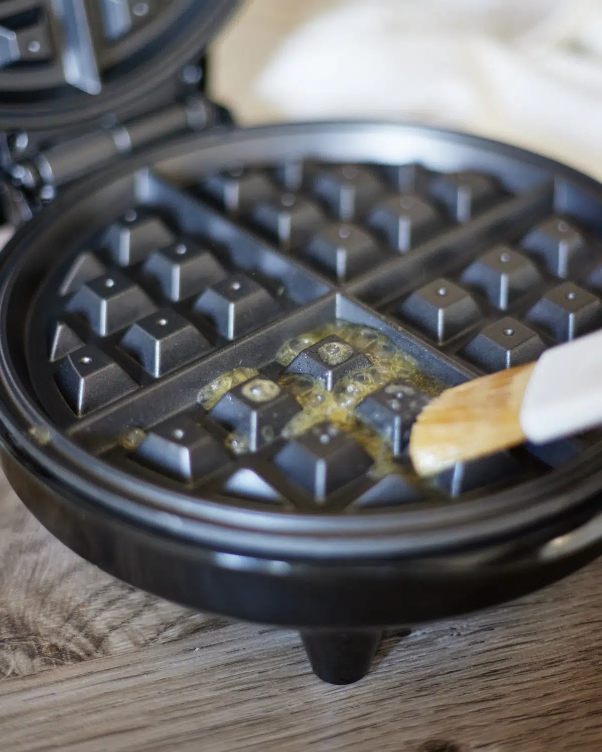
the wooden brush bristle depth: 33.9 cm
